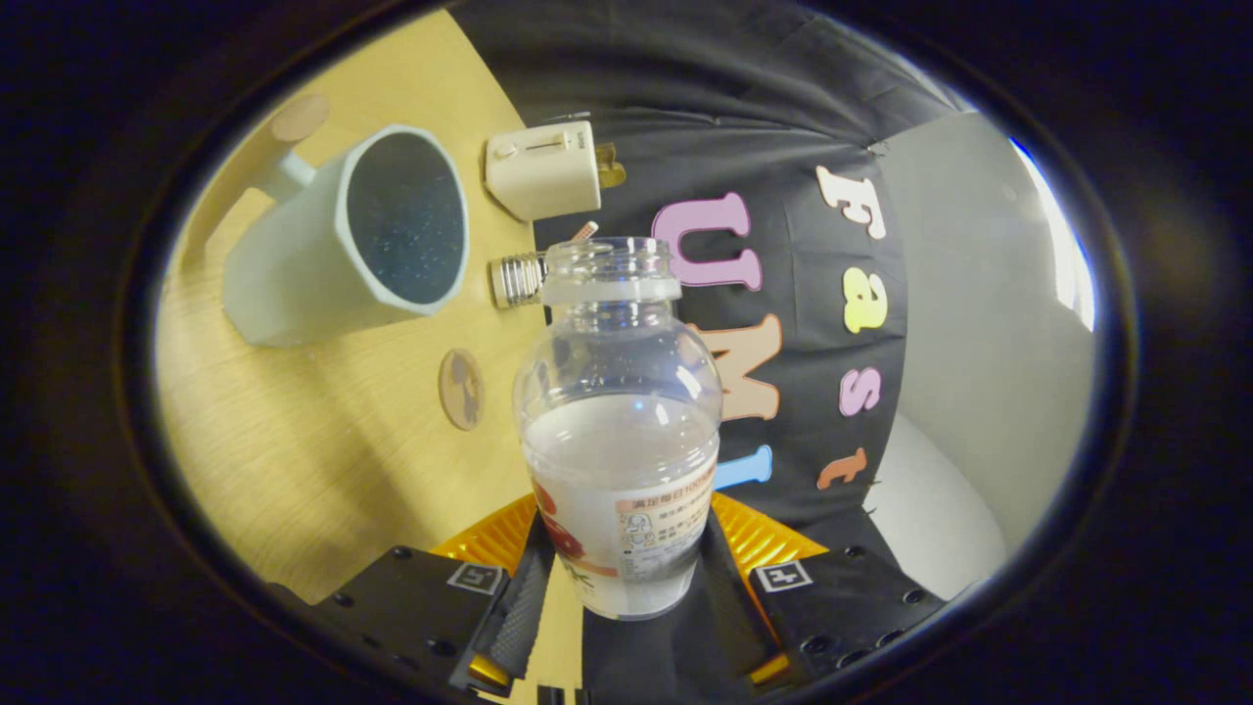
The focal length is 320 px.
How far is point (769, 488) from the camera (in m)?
1.000
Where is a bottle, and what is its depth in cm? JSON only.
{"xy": [615, 385], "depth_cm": 8.5}
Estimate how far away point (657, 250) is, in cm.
8.7
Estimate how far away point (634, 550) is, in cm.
8.9
